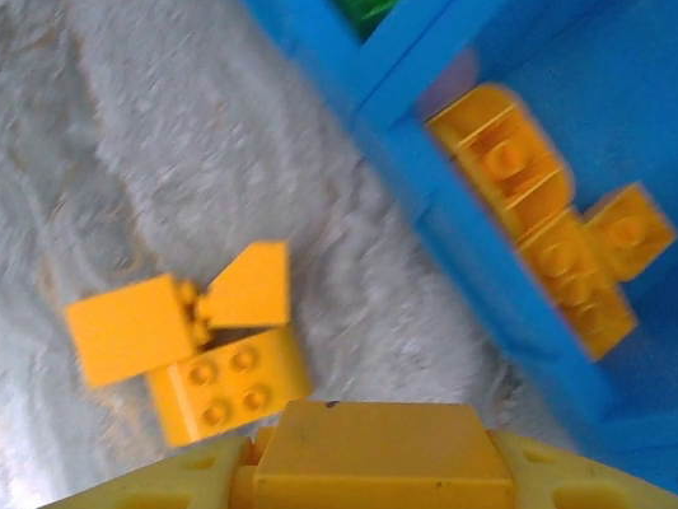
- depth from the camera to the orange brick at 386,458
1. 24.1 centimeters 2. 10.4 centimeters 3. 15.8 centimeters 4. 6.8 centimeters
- 4.
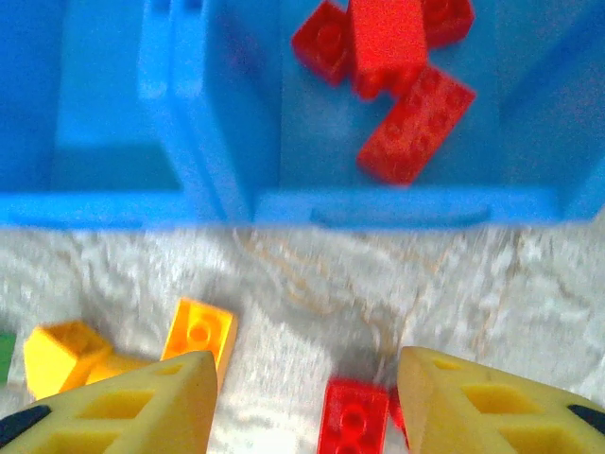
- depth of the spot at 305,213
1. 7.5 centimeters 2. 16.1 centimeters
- 2.
